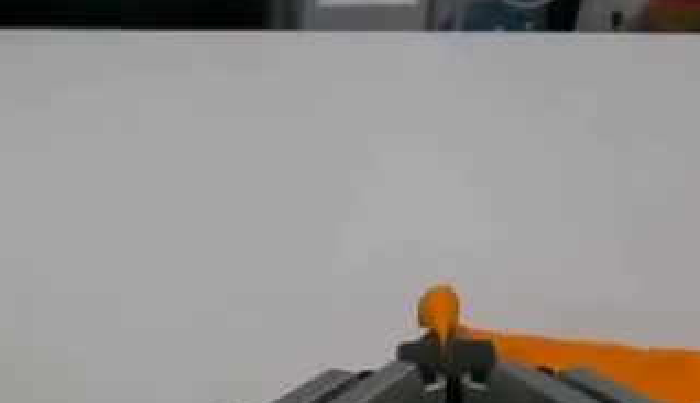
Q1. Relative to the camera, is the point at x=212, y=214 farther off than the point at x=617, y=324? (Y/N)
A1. Y

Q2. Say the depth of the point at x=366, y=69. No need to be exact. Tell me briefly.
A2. It's about 0.59 m away.

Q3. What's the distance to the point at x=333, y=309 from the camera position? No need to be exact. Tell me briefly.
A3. 0.37 m from the camera.

